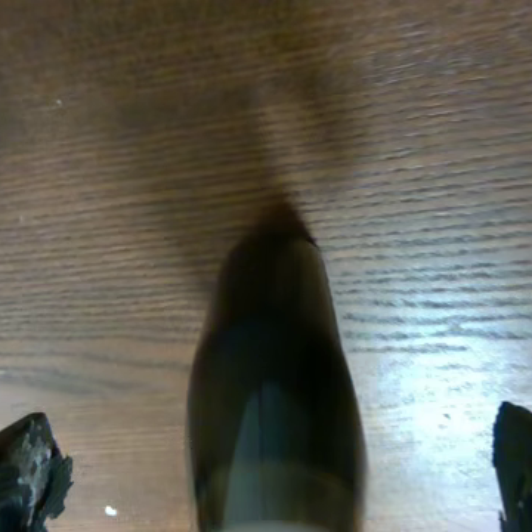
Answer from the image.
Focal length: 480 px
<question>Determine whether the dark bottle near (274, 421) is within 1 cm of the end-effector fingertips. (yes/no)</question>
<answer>no</answer>
